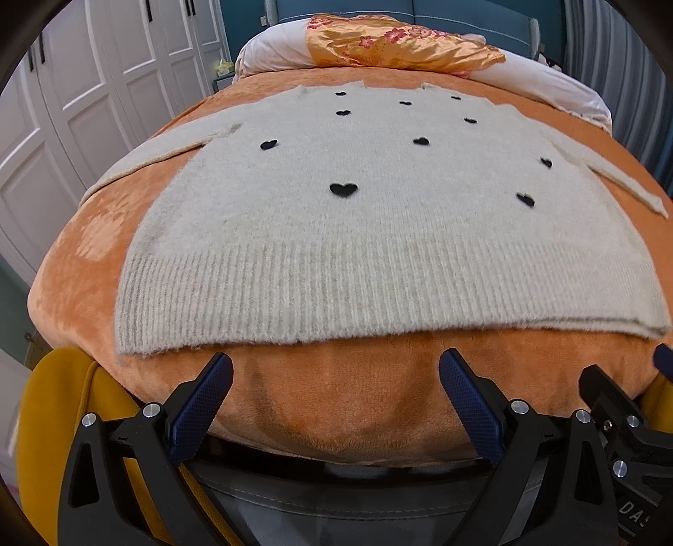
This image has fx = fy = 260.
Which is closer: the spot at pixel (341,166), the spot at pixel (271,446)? spot at pixel (271,446)
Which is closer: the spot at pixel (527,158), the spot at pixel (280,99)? spot at pixel (527,158)
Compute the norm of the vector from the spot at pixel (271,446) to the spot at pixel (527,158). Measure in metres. 0.350
